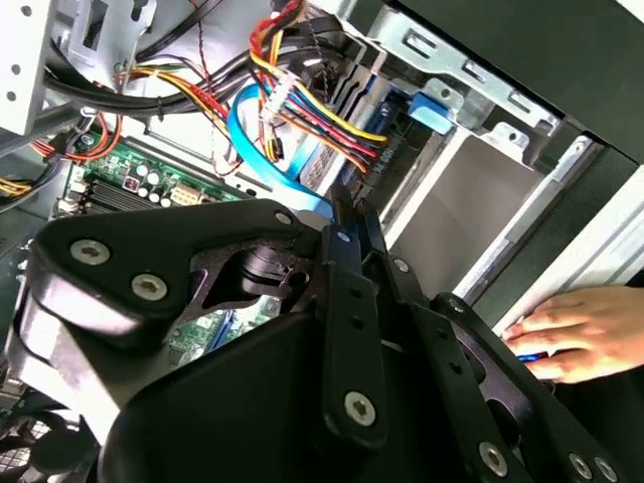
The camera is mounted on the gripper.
Query: Taking depth into account, what's the distance between pixel (295, 383) and pixel (586, 146)? No need to be exact.
Result: I get 158 millimeters.
Query: Tell me the distance from the viewpoint to pixel (264, 375). No need to be exact.
Result: Close to 72 millimeters.
Query: depth of pixel (324, 331)
No need to be exact.
Result: About 79 millimeters from the camera.
Query: Roughly how far is pixel (264, 375) from pixel (216, 82) in the actual scene? No need to be exact.
Result: Just about 217 millimeters.
